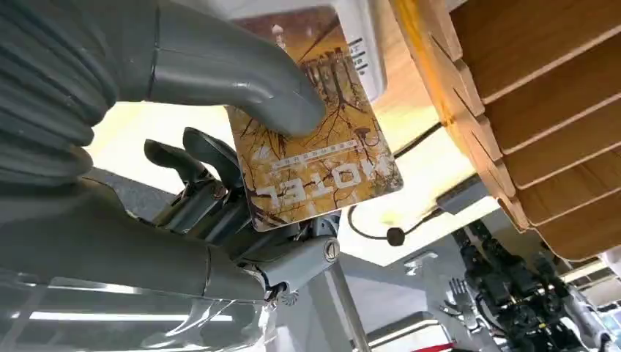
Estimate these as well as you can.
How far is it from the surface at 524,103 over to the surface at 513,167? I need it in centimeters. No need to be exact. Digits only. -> 3
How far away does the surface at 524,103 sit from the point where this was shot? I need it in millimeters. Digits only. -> 141
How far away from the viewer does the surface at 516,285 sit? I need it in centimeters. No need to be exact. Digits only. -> 182
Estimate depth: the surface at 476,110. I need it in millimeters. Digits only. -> 129
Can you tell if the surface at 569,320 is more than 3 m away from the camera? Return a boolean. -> false
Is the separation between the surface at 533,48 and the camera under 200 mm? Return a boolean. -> true
